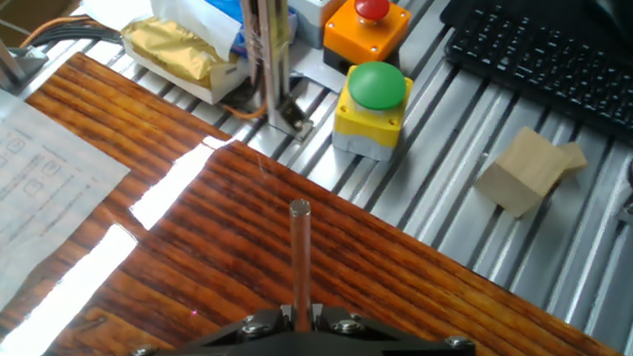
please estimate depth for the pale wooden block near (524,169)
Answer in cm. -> 49.5 cm
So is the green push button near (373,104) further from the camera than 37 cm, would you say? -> yes
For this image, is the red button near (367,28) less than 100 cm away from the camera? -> yes
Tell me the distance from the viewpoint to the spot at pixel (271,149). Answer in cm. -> 55.6 cm
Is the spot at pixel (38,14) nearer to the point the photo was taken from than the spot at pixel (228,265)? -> no
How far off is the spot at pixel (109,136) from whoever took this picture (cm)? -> 55.0 cm
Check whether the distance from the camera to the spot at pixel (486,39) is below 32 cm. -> no
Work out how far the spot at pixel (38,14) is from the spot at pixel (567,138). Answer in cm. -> 166.8 cm
